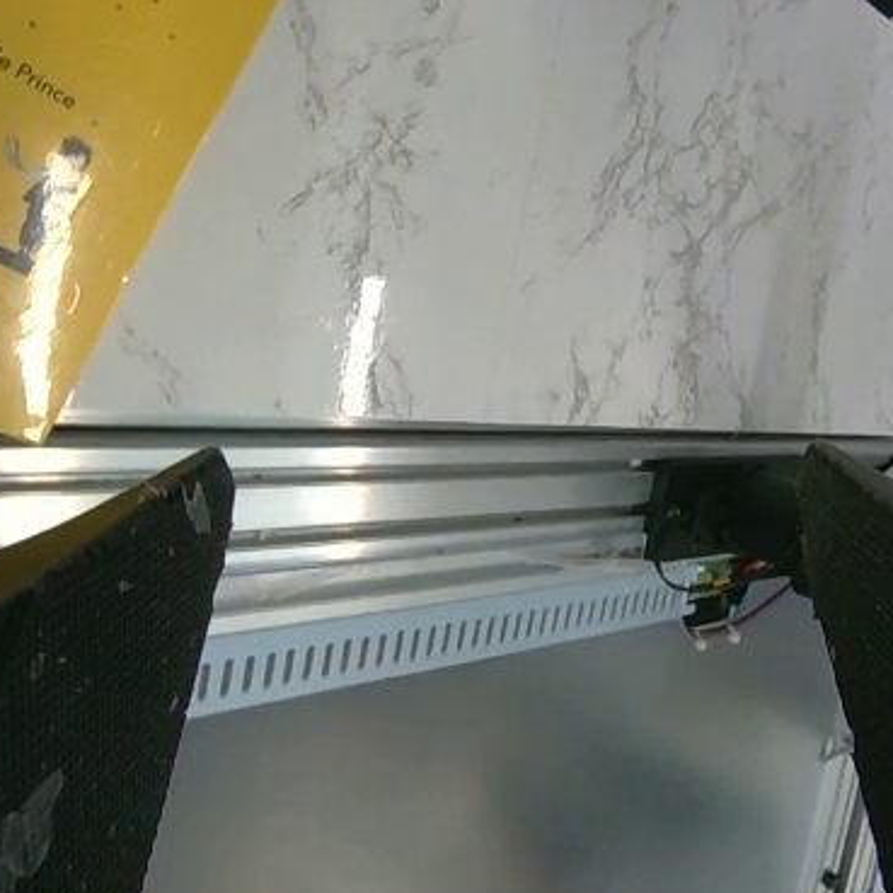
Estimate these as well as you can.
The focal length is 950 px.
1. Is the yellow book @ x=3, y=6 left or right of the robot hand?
The yellow book @ x=3, y=6 is positioned to the gripper's left.
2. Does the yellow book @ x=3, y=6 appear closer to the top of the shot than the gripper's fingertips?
Yes.
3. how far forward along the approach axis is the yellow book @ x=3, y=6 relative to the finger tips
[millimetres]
Along the tool axis, the yellow book @ x=3, y=6 sits beyond the tool tip by 206mm.
